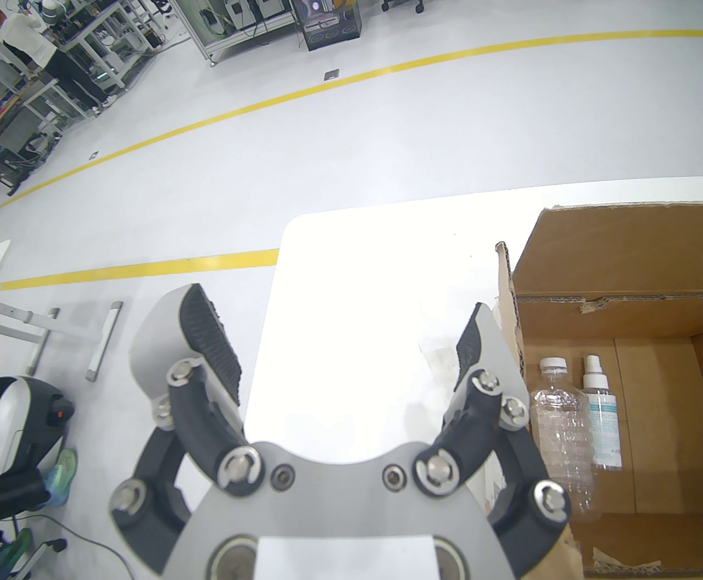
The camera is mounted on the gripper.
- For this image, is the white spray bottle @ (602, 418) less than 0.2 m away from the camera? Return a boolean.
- False
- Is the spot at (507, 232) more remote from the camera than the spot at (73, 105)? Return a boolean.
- False
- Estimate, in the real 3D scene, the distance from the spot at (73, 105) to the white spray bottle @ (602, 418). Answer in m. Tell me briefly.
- ~5.35 m
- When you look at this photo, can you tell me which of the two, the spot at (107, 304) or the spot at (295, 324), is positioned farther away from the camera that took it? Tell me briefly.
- The spot at (107, 304) is further away.
